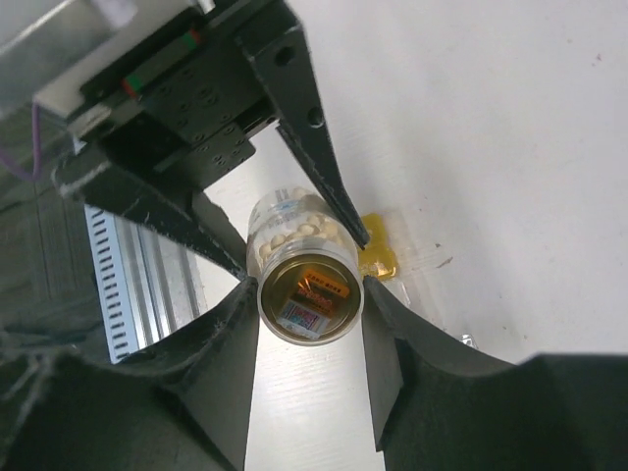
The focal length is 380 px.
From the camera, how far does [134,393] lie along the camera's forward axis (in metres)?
0.046

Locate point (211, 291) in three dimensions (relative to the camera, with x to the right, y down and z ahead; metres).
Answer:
(-0.105, 0.054, 0.386)

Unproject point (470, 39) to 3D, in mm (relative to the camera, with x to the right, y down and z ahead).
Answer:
(144, -185, 352)

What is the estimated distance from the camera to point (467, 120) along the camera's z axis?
0.343 metres

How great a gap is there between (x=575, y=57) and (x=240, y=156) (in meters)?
0.311

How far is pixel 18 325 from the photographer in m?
1.466

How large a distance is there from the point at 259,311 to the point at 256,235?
0.044 m

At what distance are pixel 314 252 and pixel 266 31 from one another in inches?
2.97

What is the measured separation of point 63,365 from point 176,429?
1.19 inches

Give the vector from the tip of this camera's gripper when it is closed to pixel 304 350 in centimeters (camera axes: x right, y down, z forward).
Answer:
(-0.9, 8.7, 20.5)

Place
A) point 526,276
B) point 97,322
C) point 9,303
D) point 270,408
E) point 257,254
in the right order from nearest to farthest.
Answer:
point 257,254 < point 526,276 < point 270,408 < point 97,322 < point 9,303

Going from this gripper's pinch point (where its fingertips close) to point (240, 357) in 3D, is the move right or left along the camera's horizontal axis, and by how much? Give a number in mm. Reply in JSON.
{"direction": "left", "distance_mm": 18}

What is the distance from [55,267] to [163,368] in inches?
67.63

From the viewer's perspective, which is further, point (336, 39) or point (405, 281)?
point (336, 39)

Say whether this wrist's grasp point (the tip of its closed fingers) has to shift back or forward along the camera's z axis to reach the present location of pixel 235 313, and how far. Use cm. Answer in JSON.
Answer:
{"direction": "back", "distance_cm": 4.7}

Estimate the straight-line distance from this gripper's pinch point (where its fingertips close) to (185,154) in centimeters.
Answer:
8.4

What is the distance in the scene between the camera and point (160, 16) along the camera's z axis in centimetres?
11.9

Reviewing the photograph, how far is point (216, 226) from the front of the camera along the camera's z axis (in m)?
0.184

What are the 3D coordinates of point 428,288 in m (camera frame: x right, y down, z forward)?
(0.099, 0.044, 0.334)

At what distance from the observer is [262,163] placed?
389mm

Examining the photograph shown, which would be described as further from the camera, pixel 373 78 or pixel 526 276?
pixel 373 78

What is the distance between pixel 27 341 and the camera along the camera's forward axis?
1438 mm

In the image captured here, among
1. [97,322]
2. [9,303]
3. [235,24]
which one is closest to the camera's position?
[235,24]

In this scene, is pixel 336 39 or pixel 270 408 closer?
pixel 270 408

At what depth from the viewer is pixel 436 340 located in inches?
3.34

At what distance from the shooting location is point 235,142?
194mm
